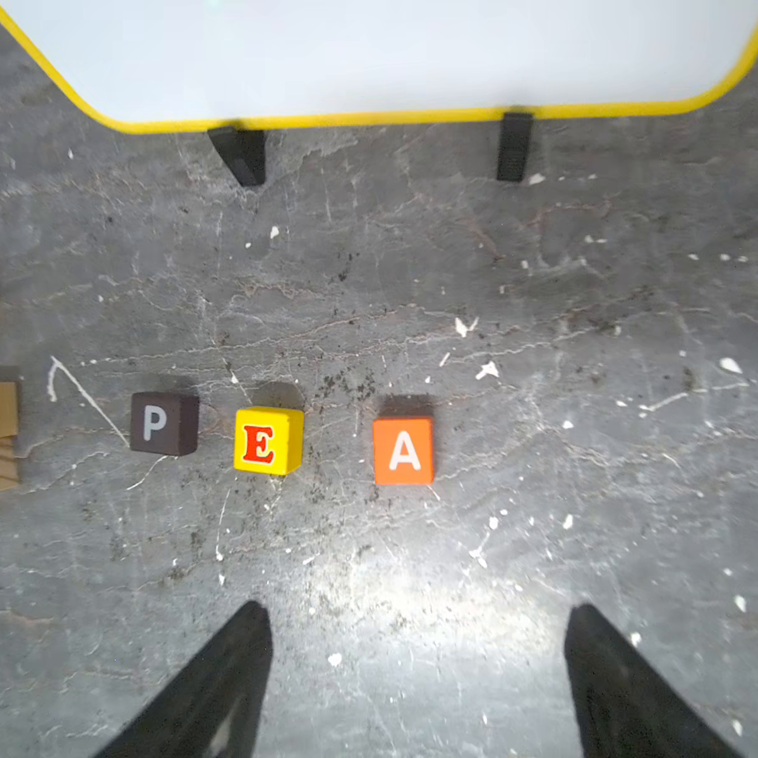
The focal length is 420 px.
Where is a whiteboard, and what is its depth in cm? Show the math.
Position in the image: (158, 64)
Edge pixels: (42, 66), (750, 66)
Span in the image = 750 - 42 = 708 px
Physical span ~ 29.8 cm
Depth = focal length * physical span / span in the image = 420 * 29.8 / 708 = 17.7 cm
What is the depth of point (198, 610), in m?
0.243
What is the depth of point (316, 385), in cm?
22.8
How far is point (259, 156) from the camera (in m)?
0.220
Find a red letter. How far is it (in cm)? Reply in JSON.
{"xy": [259, 453], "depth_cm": 21.3}
